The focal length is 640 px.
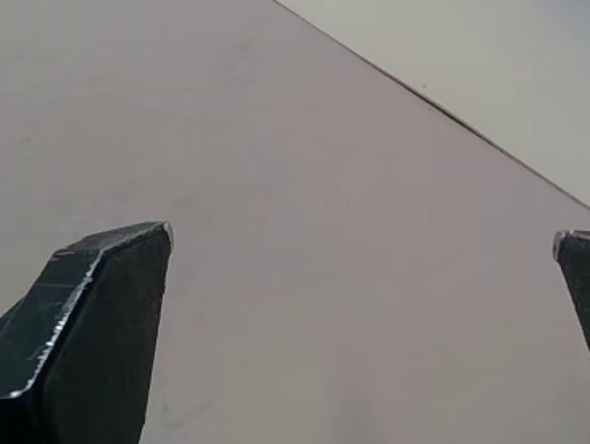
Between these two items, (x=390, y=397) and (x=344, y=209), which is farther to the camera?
(x=344, y=209)

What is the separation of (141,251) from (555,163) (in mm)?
247

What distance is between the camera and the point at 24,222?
290 millimetres

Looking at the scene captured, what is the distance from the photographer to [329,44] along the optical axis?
36.6 cm

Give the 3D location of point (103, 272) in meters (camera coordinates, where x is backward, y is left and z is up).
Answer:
(-0.075, 0.022, -0.006)

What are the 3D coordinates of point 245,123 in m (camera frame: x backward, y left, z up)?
(-0.323, 0.025, 0.050)

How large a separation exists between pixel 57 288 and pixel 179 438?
15.9 centimetres

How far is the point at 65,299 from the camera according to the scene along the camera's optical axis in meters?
0.068

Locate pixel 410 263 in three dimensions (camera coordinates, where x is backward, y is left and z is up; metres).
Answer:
(-0.256, -0.046, -0.016)

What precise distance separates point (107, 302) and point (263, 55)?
12.07 inches

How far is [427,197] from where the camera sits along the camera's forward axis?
28.1 centimetres

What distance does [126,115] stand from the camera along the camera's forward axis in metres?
0.335

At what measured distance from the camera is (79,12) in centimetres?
41.5

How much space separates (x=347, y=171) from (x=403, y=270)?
0.062 meters

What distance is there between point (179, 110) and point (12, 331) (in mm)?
281

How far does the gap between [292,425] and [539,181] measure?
156 mm

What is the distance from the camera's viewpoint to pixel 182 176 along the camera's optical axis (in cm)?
30.0

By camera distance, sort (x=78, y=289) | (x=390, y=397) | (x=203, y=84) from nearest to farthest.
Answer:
1. (x=78, y=289)
2. (x=390, y=397)
3. (x=203, y=84)

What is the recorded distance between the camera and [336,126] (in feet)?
1.039

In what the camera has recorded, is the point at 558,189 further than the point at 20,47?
No

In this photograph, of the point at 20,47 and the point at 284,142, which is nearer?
the point at 284,142

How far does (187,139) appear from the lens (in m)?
0.318

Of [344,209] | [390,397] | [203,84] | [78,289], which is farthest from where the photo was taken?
[203,84]
